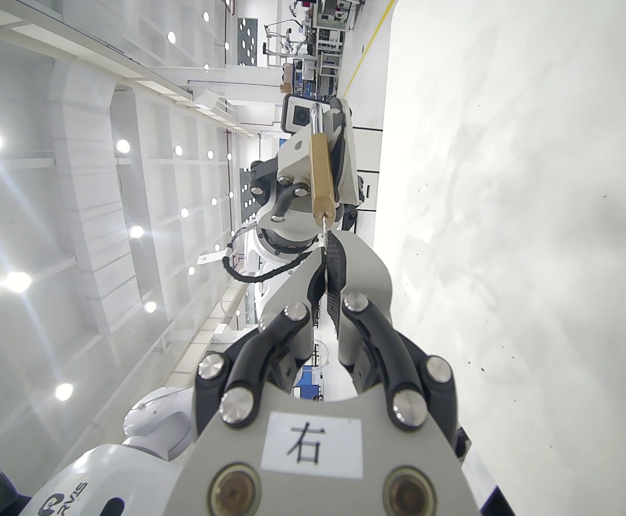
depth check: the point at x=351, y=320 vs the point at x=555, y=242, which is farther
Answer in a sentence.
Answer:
The point at x=555, y=242 is farther.
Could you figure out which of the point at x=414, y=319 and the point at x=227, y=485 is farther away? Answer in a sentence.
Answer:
I think the point at x=414, y=319.
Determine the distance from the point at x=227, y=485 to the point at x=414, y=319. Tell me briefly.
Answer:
approx 0.378 m
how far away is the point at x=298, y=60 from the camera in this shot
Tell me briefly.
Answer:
Depth: 5.860 m.
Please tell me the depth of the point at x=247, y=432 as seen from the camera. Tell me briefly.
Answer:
0.061 m.
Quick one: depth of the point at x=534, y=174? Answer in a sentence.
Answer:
The depth is 0.184 m.
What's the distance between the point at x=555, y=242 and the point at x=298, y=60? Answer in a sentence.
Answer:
It comes to 7.441 m.
